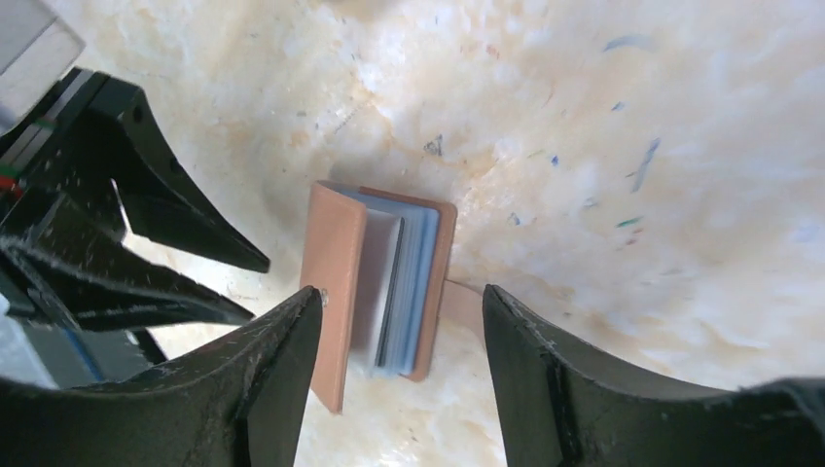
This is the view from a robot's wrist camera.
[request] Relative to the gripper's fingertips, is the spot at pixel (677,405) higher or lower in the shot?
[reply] In the shot, the spot at pixel (677,405) appears lower than the gripper's fingertips.
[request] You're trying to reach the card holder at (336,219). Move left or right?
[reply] From the hand's current position, the card holder at (336,219) is to the left.
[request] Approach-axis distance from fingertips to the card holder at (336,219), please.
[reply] The fingertips would draw even with the card holder at (336,219) after a forward move of 5.4 centimetres.
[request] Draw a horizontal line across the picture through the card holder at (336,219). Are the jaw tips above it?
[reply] No.
